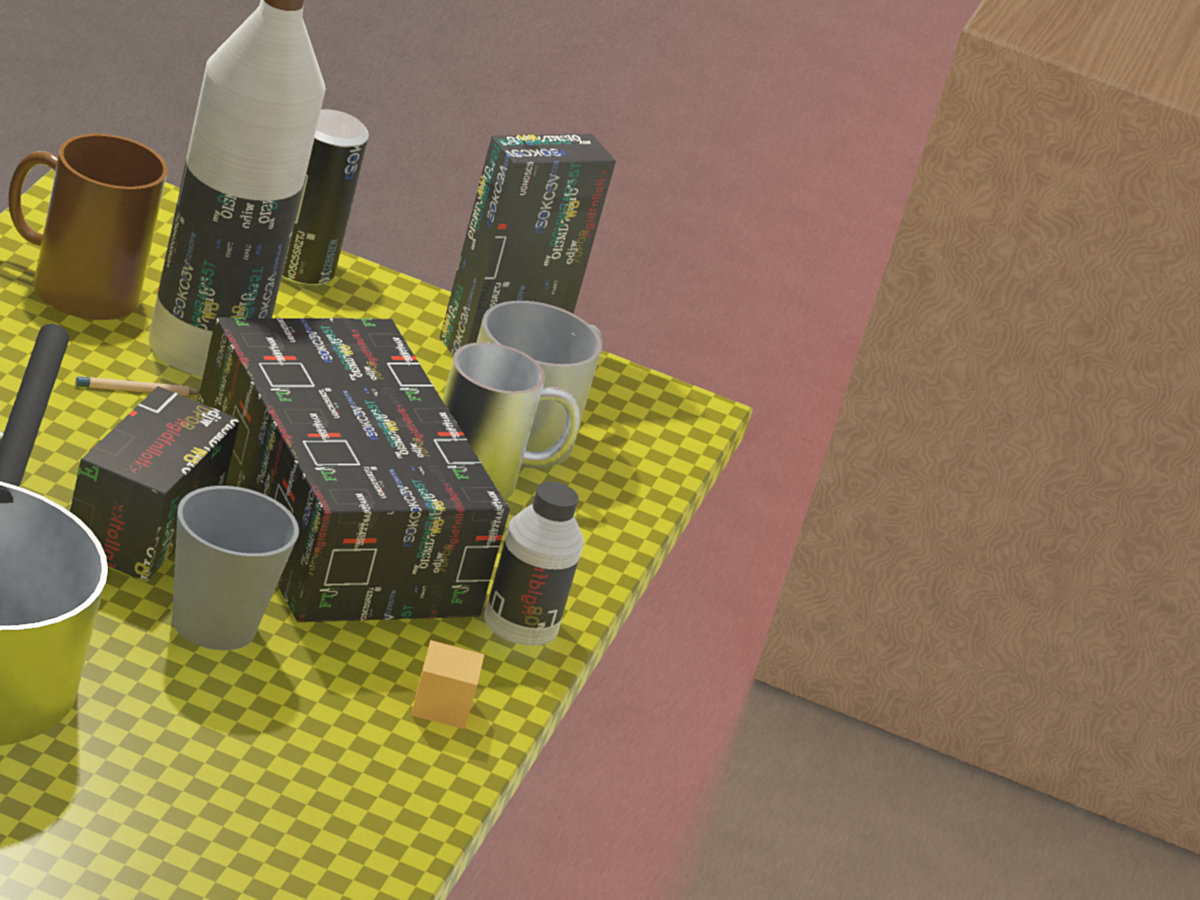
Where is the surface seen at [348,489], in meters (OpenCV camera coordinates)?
(-0.171, 0.027, 2.719)

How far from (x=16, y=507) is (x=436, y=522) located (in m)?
0.292

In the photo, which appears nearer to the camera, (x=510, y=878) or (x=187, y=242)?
(x=187, y=242)

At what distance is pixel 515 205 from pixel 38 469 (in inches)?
17.09

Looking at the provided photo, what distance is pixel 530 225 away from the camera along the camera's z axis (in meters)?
3.032

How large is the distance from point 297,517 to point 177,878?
1.135ft

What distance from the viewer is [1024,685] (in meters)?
4.131

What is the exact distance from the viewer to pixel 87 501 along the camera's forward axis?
2.719 meters

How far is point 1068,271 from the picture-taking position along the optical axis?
153.98 inches

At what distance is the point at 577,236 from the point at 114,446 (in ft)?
1.590

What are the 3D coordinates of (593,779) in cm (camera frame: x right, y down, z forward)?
(-0.7, 33.1, 401.1)

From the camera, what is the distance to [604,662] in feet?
13.755

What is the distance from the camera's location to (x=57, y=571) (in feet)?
8.618

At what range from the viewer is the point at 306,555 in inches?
107.00

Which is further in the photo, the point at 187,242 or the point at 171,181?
the point at 171,181

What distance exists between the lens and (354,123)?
3.087 meters

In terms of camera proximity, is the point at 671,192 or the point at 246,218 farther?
the point at 671,192
